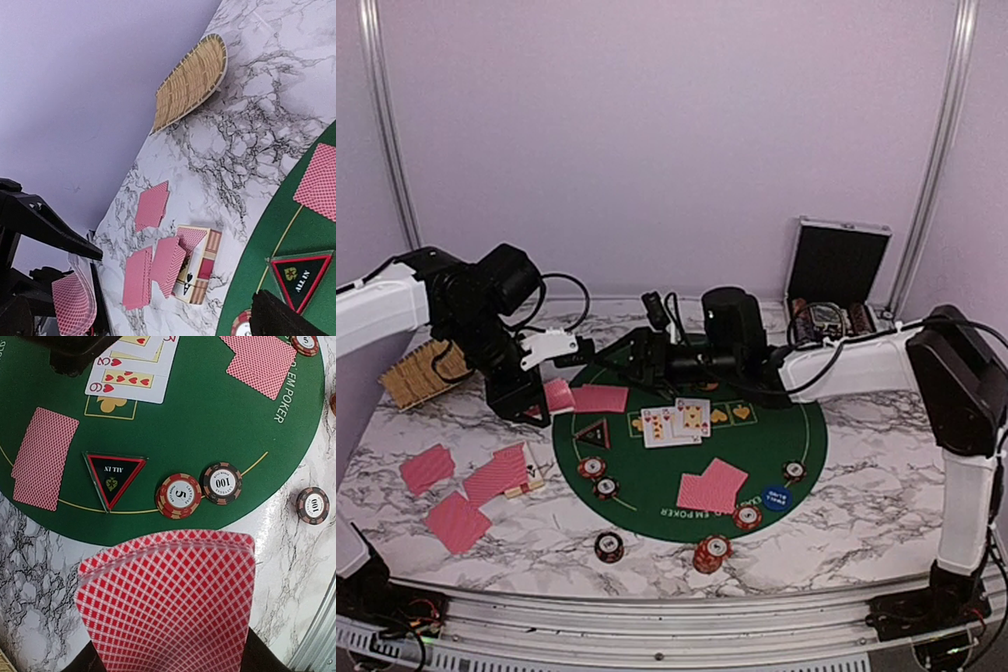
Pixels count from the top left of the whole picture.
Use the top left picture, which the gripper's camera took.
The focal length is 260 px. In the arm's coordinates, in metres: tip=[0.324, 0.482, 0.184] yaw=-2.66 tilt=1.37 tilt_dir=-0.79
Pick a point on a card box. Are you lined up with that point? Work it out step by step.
Card box: pixel (196, 265)
Spot straight below the gripper: (310, 319)
Error right in the picture ≈ -0.106 m
Error up in the picture ≈ 0.097 m
Picture right, in the arm's axes = (cos(yaw), sin(yaw)) = (cos(-2.66), sin(-2.66)) = (-0.886, -0.463)
Picture up, in the arm's axes = (-sin(yaw), cos(yaw)) = (0.463, -0.886)
Move = error right × picture right + error up × picture up = -0.106 × (-0.886, -0.463) + 0.097 × (0.463, -0.886) = (0.139, -0.037) m
Goal = tip + move = (0.324, 0.482) + (0.139, -0.037) = (0.463, 0.445) m
Distance to move = √(0.139² + (-0.037)²) = 0.144 m
Lined up (within 0.02 m)? 0.144 ≥ 0.02, so no
